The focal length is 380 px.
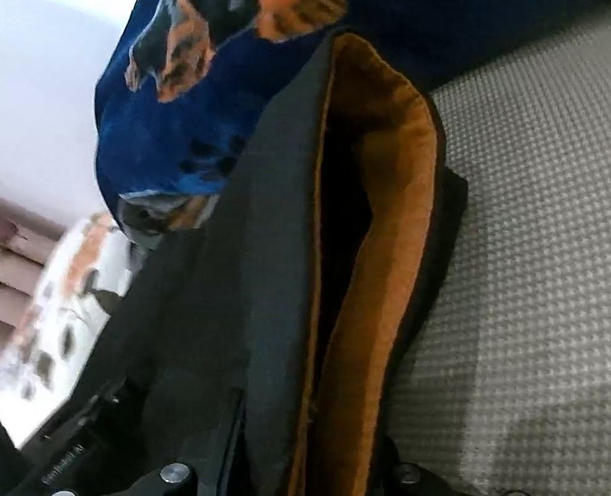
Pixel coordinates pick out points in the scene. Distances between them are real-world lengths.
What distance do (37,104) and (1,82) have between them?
0.09m

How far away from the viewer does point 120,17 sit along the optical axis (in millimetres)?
379

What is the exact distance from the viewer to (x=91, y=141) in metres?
0.60

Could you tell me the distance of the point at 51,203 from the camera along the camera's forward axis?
79.2cm

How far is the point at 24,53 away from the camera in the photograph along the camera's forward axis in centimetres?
41.4

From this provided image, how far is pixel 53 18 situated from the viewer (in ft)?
1.21

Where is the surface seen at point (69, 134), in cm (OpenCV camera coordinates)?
(-42.6, -22.6, 58.6)

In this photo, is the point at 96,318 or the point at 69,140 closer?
the point at 96,318

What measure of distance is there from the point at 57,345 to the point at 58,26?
50.0 centimetres

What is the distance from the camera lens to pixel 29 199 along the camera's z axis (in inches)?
30.83

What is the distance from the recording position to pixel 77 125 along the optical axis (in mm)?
565

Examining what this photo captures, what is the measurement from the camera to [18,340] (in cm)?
65.0

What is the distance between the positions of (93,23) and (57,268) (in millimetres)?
519

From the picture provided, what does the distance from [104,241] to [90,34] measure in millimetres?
346

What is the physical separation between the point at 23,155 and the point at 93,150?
0.21 meters

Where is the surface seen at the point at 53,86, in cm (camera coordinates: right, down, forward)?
(-40.0, -28.3, 48.4)

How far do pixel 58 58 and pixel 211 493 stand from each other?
0.61 meters

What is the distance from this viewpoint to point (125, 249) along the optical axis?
0.58 metres

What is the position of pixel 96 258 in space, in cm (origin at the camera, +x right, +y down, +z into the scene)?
(-34.8, 0.8, 57.1)
